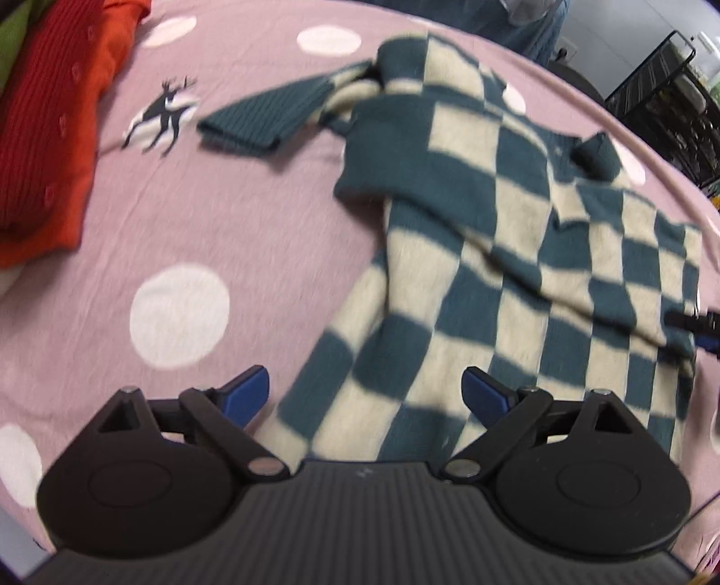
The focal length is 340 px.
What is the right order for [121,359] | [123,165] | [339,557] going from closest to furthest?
[339,557], [121,359], [123,165]

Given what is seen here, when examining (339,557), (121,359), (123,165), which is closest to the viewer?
(339,557)

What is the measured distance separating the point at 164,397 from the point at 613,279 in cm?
33.3

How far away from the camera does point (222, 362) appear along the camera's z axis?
0.18 metres

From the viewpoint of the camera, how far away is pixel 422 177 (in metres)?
0.20

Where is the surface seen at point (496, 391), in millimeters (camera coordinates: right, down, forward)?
(48, 36, 108)

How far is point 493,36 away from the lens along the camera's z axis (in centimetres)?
56.3

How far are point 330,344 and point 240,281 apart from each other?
68mm

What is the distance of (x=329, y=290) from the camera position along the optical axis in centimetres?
21.0

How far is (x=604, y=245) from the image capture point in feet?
0.71

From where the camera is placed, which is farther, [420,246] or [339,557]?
[420,246]

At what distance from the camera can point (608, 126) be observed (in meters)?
0.32

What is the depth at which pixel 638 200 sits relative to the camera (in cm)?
22.9

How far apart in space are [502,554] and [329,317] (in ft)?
0.58

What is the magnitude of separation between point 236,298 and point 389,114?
16.3 centimetres

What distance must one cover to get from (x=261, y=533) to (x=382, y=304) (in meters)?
0.16

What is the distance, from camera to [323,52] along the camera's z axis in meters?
0.27

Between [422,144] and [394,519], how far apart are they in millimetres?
208

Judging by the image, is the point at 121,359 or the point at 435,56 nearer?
the point at 121,359

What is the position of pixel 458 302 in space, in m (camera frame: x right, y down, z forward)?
(0.060, 0.008, 0.202)

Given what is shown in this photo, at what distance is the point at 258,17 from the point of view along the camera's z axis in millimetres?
275

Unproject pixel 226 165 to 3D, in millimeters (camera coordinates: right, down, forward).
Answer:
(-99, -90, 218)
